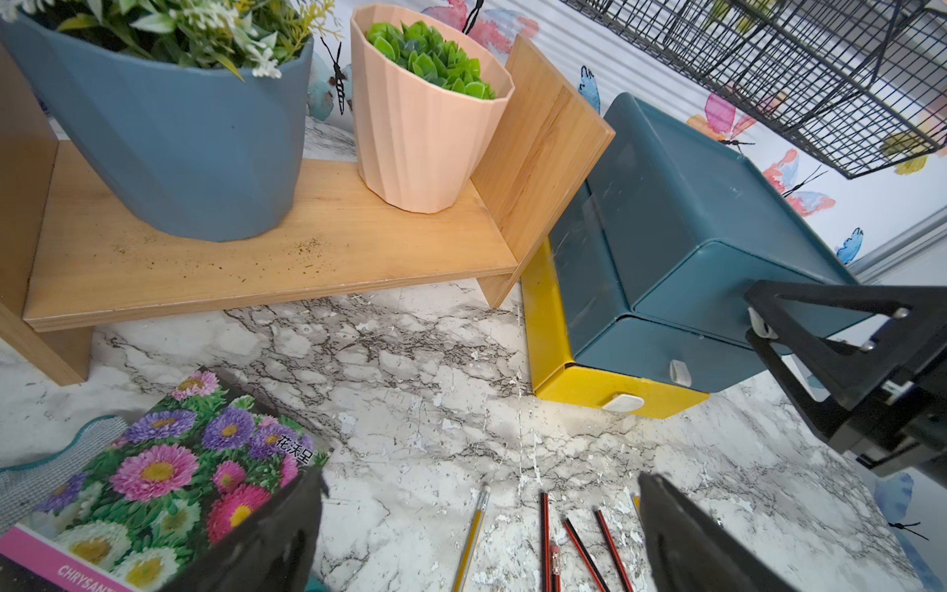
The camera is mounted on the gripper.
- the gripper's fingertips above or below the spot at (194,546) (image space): above
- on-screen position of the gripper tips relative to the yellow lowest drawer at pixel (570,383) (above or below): below
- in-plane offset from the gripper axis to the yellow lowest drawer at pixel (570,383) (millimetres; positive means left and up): -90, -124
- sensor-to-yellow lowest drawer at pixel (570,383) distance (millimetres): 323
